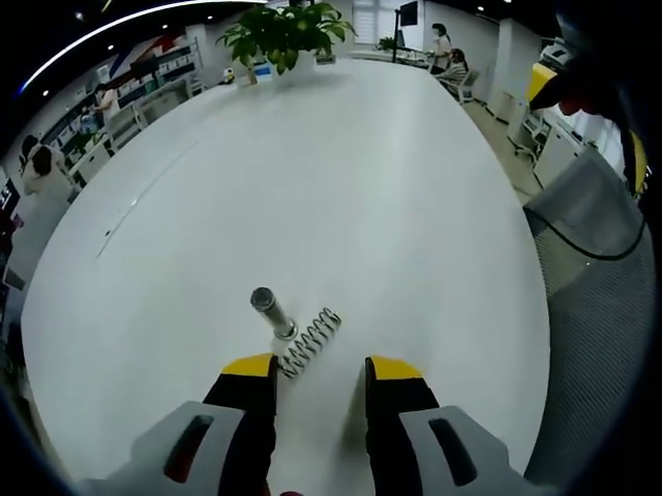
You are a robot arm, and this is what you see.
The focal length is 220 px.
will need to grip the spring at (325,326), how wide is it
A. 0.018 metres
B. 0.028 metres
A
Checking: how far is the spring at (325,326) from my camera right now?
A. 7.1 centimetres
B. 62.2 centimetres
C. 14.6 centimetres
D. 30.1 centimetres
C
